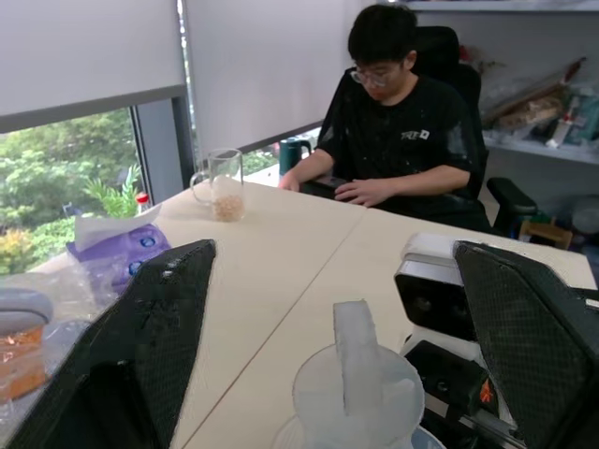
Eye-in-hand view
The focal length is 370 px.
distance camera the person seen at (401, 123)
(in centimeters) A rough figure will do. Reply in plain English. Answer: About 107 centimetres.
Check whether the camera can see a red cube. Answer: no
